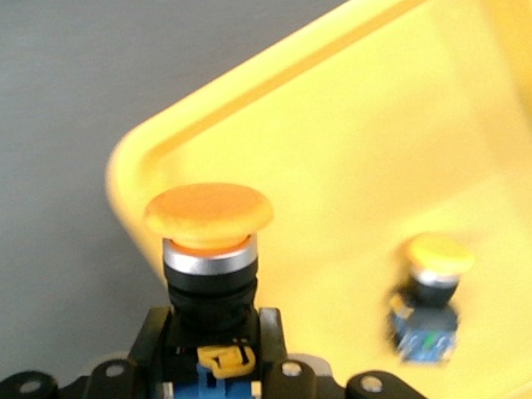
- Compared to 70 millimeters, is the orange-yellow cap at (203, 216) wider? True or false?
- false
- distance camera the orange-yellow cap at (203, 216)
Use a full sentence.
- Measured from the camera, the orange-yellow cap at (203, 216) is 139 millimeters away.
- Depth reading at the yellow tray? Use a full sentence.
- The yellow tray appears at a camera distance of 285 millimeters.
